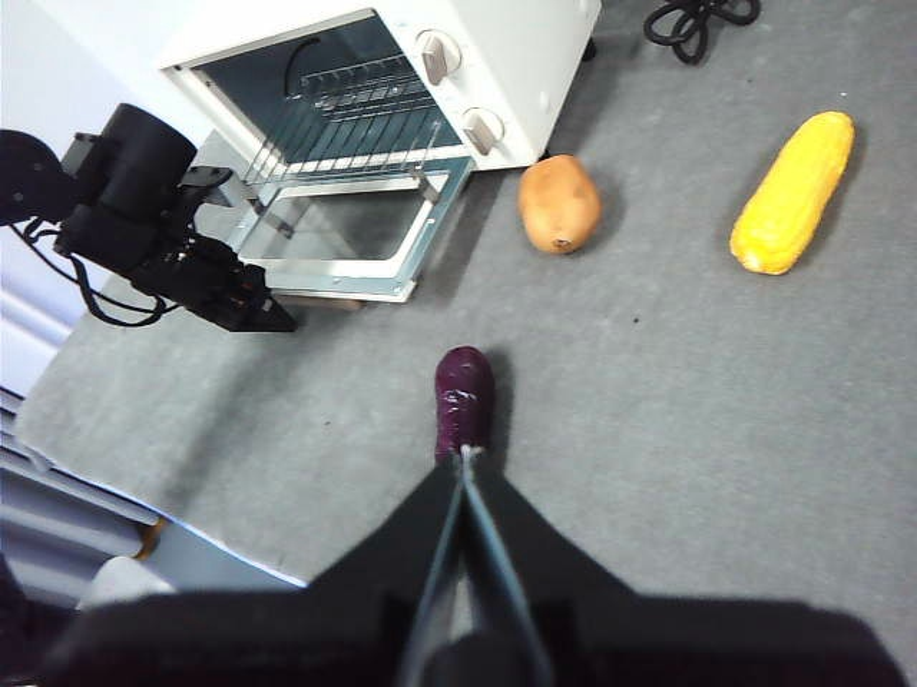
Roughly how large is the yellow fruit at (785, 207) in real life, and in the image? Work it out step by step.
True size: about 12.7 cm
Edges: (751, 270), (839, 112)
Size in the image = sqrt((839 - 751)^2 + (270 - 112)^2) = 181 px
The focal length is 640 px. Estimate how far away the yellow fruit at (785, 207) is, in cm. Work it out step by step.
Distance = focal length * true size / size in the image = 640 * 12.7 / 181 = 44.9 cm
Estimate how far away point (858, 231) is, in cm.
42.5
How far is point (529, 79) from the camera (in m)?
0.537
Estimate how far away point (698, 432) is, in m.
0.408
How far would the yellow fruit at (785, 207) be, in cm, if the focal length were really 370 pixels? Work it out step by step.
Distance = focal length * true size / size in the image = 370 * 12.7 / 181 = 26.0 cm
